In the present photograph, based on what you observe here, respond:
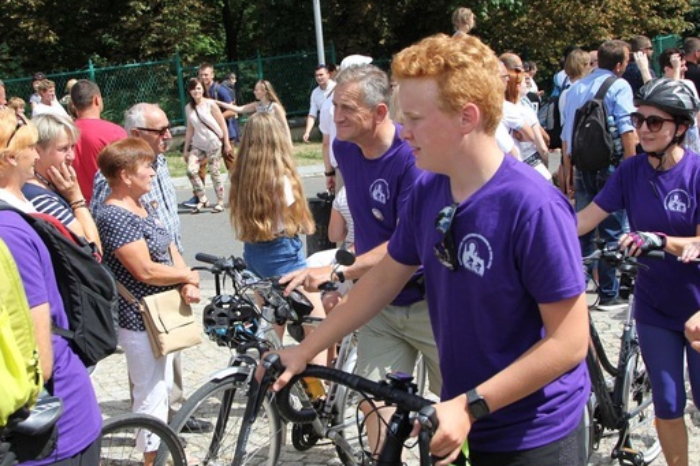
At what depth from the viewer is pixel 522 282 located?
2.59 m

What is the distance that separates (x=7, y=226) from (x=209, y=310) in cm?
175

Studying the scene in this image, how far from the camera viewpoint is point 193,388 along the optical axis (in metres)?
6.62

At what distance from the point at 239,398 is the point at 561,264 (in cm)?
231

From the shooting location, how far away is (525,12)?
85.3ft

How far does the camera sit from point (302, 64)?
81.0ft

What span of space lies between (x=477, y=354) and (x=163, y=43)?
1012 inches

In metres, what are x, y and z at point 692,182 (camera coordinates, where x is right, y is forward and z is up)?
(1.54, 4.48, 0.23)

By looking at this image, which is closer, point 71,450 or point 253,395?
point 71,450

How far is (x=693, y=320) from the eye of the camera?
2.95 meters

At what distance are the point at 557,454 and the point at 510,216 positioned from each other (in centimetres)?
68

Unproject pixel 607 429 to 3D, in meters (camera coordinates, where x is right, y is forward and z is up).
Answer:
(1.35, 5.23, -1.04)

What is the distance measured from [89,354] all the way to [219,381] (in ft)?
3.12

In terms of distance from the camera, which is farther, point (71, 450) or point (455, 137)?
point (71, 450)

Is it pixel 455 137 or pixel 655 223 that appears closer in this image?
pixel 455 137

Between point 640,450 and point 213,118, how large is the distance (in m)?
9.85

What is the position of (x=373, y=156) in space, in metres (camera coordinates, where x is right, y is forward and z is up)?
(0.11, 4.46, 0.35)

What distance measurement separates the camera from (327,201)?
6.83 m

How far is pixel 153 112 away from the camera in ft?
19.7

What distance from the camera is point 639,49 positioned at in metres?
11.4

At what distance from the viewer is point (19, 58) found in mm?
27783

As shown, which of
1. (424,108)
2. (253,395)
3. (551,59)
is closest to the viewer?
(424,108)

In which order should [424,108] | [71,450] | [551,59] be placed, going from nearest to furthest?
[424,108] < [71,450] < [551,59]
